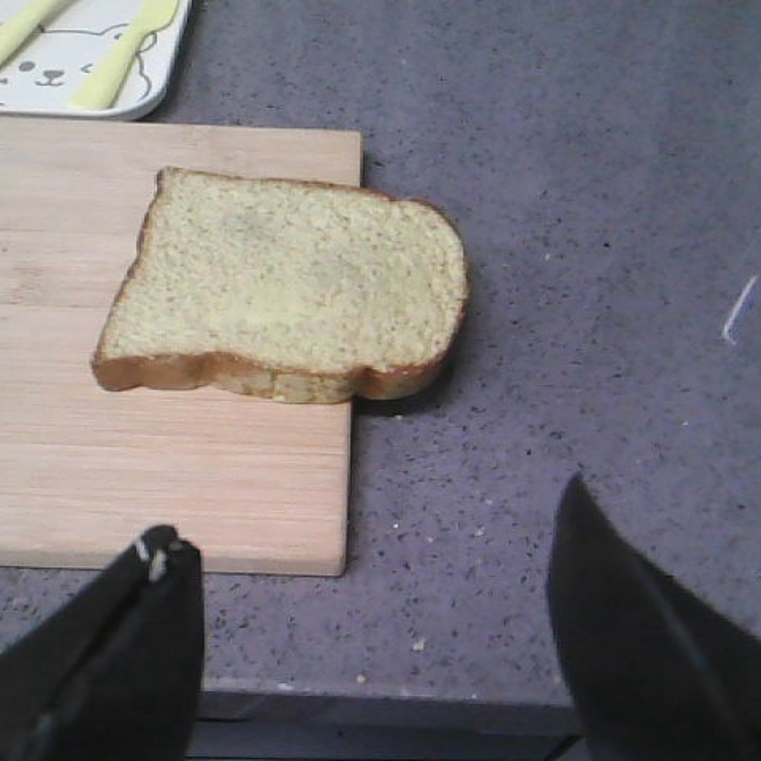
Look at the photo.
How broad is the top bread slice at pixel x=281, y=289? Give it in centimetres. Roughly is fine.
14
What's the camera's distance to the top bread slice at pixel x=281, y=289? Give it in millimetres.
322
